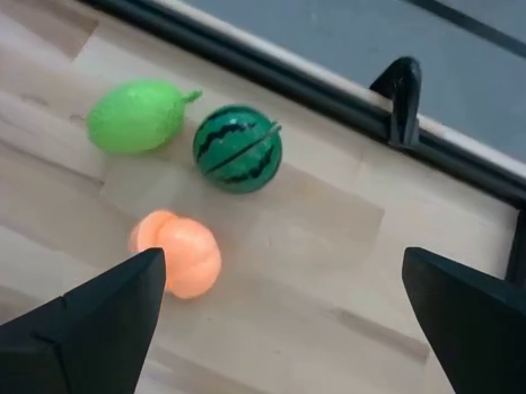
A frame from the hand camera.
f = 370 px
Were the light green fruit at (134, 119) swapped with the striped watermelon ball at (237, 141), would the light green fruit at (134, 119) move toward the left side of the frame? No.
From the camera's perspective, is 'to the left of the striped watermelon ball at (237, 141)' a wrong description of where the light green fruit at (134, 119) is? No.
